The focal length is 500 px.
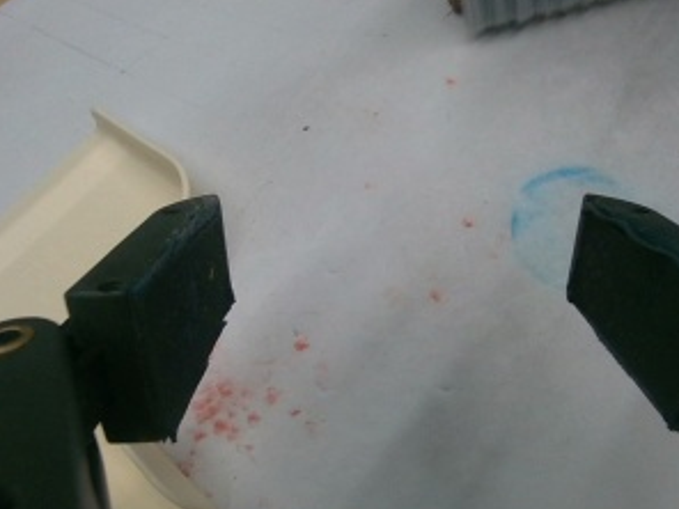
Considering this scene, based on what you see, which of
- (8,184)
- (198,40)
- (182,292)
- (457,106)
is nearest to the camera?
(182,292)

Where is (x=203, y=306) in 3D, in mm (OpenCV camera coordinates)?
(-27, 10, 100)

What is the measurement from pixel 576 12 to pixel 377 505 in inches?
8.26

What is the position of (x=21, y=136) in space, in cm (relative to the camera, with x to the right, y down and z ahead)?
(-16.0, -6.0, 26.3)

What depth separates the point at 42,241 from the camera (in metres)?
0.215

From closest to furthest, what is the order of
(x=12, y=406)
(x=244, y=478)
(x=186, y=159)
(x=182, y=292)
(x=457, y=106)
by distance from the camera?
(x=12, y=406)
(x=182, y=292)
(x=244, y=478)
(x=457, y=106)
(x=186, y=159)

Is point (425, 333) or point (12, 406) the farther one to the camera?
point (425, 333)

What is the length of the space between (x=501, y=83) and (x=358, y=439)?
148 mm

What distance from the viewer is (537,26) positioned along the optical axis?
0.210 m

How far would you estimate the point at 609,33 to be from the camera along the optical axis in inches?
7.77

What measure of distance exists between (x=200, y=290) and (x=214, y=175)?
0.122 metres

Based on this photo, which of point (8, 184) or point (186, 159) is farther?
point (8, 184)

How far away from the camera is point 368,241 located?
0.175m

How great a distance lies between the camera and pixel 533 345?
0.465ft

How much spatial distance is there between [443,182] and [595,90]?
70 mm

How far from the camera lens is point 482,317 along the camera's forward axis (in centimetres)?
15.0

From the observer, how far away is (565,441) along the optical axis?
0.416 feet

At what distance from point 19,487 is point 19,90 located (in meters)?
0.297

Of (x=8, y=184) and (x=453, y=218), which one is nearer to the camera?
(x=453, y=218)

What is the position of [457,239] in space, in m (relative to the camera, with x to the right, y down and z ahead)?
(0.040, -0.005, 0.166)

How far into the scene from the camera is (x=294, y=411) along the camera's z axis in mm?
150

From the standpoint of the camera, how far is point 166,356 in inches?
3.31

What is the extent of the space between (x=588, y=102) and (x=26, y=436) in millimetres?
195
